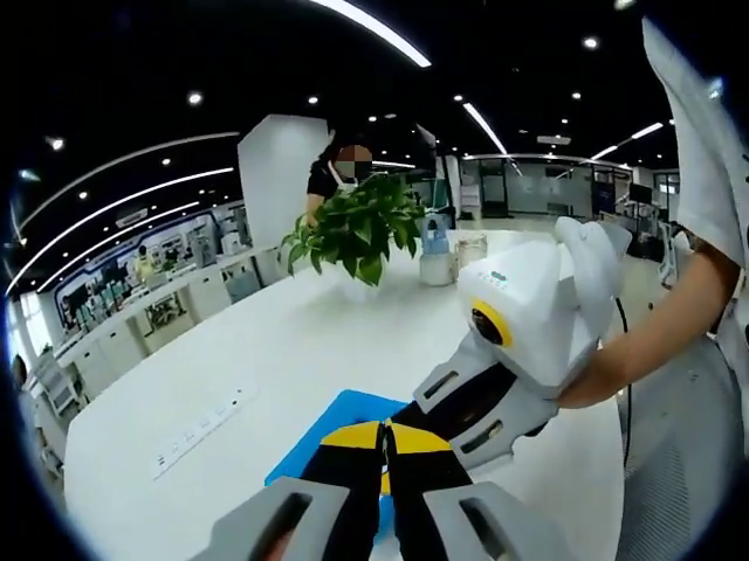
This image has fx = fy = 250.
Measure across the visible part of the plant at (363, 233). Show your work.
True size ≈ 32.8 cm
Edge pixels: (313, 267), (414, 200)
Apparent size = √((414 - 313)² + (267 - 200)²) = 121 px
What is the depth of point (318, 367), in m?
0.443
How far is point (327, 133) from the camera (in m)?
2.720
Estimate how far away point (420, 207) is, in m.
0.661
